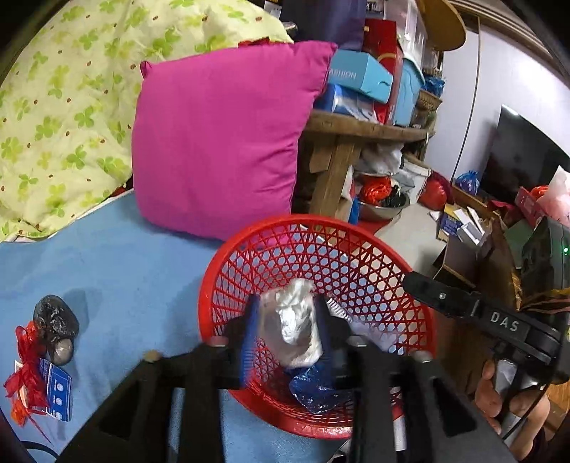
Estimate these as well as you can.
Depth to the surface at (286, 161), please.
Depth: 11.9 inches.
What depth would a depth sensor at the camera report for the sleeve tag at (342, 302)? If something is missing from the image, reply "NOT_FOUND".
NOT_FOUND
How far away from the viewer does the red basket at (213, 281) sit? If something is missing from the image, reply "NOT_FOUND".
Roughly 6.9 inches.
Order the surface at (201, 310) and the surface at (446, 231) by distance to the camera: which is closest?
The closer one is the surface at (201, 310).
